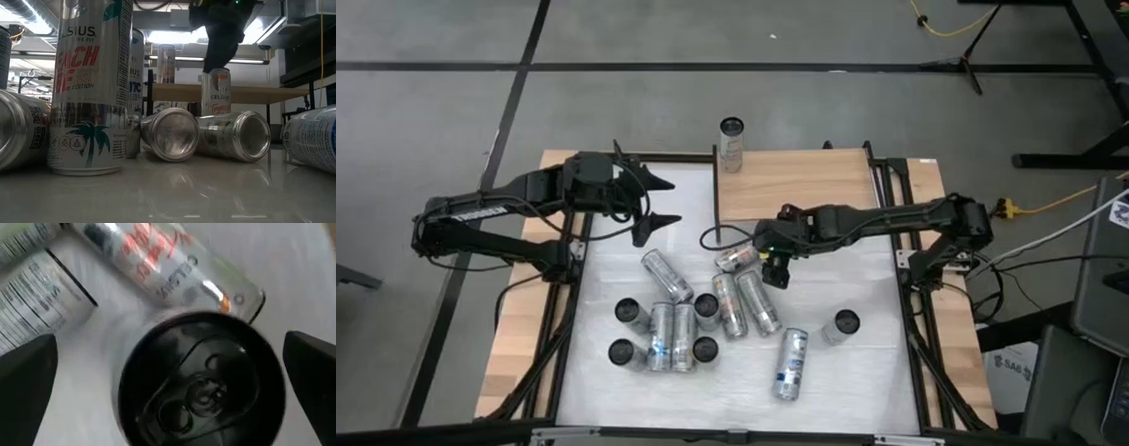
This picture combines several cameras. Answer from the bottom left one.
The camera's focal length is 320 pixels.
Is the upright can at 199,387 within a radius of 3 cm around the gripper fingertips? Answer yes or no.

Yes

